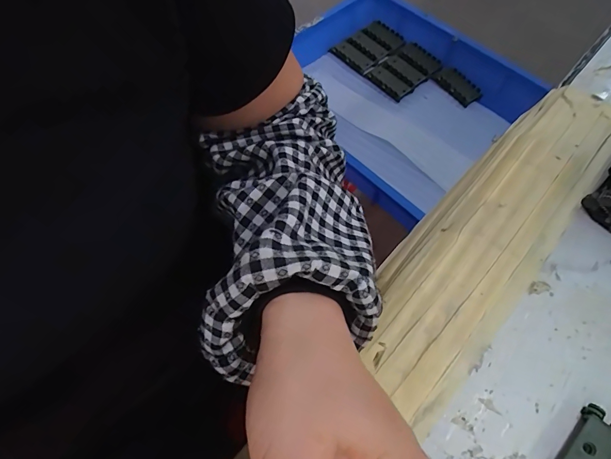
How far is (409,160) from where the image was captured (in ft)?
2.024

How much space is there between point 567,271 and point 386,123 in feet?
1.589

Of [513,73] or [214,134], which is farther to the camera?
[513,73]

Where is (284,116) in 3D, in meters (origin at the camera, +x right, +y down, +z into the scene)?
(-0.015, -0.082, 0.275)

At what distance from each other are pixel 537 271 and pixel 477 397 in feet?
0.291

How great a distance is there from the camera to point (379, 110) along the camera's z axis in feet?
2.246

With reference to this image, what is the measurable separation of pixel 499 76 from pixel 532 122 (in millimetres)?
432

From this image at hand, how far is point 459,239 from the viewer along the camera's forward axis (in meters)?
0.234

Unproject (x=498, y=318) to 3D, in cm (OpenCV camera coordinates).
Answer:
(11.5, 5.2, 21.4)

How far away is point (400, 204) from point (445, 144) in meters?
0.192

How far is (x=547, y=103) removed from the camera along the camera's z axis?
29.7cm

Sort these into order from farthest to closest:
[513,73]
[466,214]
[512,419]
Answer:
1. [513,73]
2. [466,214]
3. [512,419]

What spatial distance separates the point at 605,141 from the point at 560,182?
0.062m

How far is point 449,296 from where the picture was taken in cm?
21.5

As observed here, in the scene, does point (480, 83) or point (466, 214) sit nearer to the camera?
point (466, 214)

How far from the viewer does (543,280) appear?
8.85 inches

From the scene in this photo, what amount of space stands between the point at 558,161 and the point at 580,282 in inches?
3.52

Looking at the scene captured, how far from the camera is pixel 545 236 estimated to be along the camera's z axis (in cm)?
23.5

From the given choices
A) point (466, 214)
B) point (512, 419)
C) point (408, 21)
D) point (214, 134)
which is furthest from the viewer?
point (408, 21)

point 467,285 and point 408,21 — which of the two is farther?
point 408,21

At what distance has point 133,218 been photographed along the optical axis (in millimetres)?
295

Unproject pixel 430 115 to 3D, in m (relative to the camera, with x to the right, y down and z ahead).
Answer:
(0.226, -0.204, 0.659)

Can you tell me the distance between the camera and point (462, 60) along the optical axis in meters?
0.668
